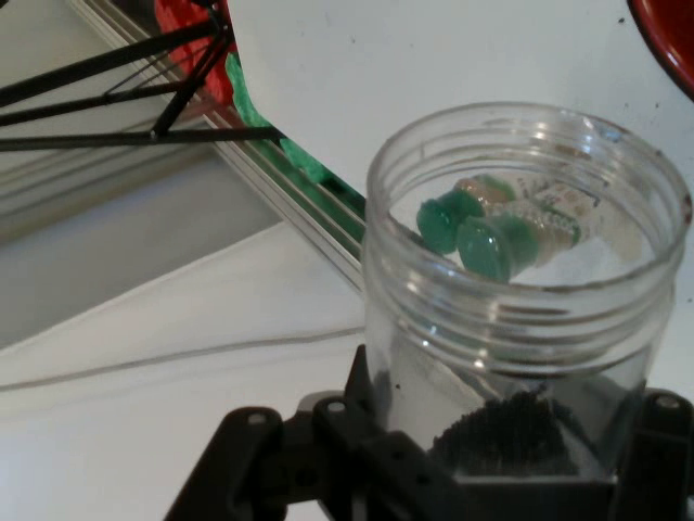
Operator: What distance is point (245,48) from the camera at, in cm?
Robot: 75.1 centimeters.
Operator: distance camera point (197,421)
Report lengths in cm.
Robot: 71.5 centimeters.
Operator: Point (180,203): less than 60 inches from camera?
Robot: Yes.
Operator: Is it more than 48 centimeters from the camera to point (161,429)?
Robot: Yes.
